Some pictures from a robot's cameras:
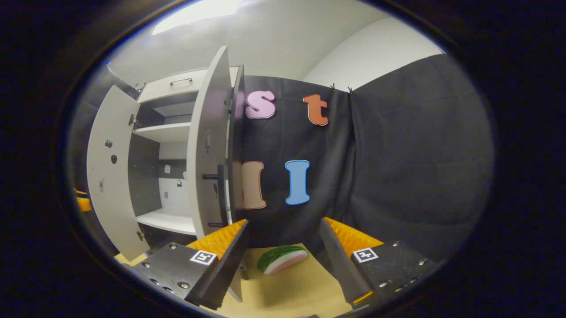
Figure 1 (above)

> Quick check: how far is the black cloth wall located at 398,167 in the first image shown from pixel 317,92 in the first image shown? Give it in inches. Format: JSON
{"estimate_in": 33.7}
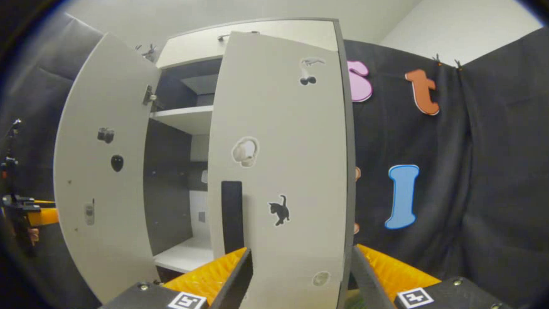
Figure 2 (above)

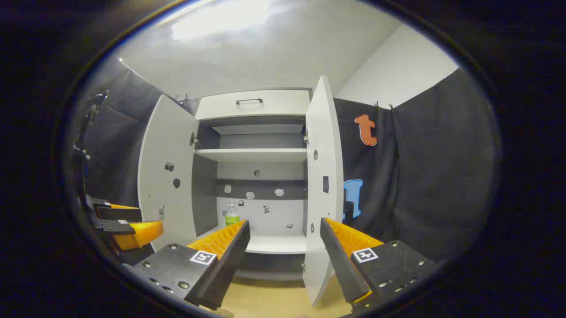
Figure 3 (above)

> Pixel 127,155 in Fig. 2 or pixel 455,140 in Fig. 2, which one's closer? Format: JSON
{"estimate": "pixel 127,155 in Fig. 2"}
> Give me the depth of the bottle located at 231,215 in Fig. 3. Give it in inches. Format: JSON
{"estimate_in": 22.2}
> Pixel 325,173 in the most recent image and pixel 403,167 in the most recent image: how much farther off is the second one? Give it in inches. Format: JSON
{"estimate_in": 21.0}
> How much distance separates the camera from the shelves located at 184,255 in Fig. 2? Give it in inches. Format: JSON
{"estimate_in": 19.9}
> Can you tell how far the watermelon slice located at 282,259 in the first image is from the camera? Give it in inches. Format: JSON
{"estimate_in": 22.4}
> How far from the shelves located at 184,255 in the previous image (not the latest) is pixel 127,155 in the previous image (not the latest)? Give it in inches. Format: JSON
{"estimate_in": 14.8}
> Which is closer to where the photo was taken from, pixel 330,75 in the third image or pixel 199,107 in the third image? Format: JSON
{"estimate": "pixel 199,107 in the third image"}
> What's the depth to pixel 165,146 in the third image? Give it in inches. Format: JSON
{"estimate_in": 12.7}
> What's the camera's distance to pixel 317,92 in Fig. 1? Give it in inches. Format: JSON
{"estimate_in": 38.7}
